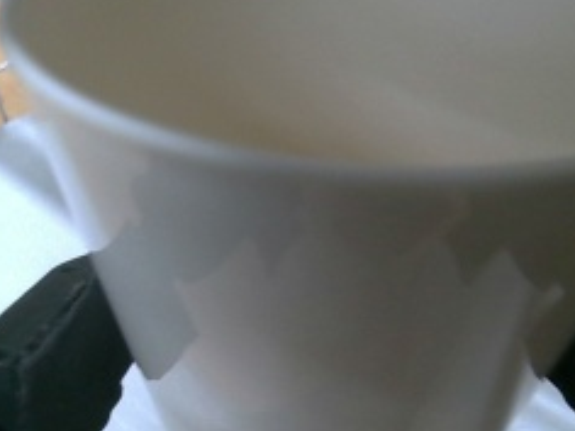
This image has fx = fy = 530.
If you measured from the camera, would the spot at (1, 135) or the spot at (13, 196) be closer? the spot at (13, 196)
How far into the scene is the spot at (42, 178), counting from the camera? approximately 200 millimeters
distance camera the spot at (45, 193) approximately 193 millimeters
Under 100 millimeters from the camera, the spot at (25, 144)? no
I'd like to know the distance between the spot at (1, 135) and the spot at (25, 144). approximately 15 millimeters
